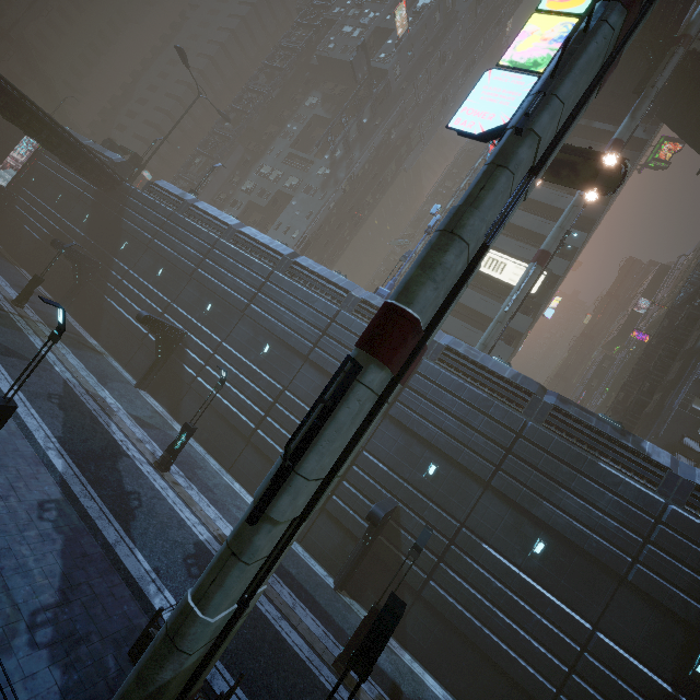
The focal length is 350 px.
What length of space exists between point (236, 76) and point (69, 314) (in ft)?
191

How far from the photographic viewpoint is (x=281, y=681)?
10.5 m

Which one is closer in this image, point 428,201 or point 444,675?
point 444,675

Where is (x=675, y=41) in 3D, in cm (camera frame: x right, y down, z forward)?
(2185, -2075, 2350)

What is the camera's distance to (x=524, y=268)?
30.1 m

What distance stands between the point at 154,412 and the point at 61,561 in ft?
43.8

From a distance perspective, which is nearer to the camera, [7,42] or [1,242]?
[1,242]

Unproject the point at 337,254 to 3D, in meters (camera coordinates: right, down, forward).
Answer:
(-1.82, -13.88, 50.75)

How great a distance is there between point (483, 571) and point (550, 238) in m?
19.2

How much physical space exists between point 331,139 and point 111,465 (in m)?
41.9

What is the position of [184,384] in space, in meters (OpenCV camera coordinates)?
(-11.23, 2.33, 23.72)

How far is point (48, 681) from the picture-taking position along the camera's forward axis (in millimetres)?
7141

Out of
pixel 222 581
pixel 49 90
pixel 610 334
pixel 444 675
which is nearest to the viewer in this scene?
pixel 222 581

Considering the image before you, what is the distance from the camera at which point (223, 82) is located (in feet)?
209

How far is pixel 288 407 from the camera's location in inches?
819

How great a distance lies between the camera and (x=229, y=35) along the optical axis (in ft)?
198

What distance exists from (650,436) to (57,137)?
49243 millimetres

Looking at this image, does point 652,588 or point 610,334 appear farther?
point 610,334

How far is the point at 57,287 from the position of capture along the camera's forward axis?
3066 centimetres

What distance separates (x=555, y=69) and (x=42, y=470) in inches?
718

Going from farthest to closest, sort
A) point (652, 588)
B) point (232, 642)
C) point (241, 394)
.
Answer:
point (241, 394), point (652, 588), point (232, 642)

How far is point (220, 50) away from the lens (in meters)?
59.3

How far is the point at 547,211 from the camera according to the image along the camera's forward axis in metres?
32.8
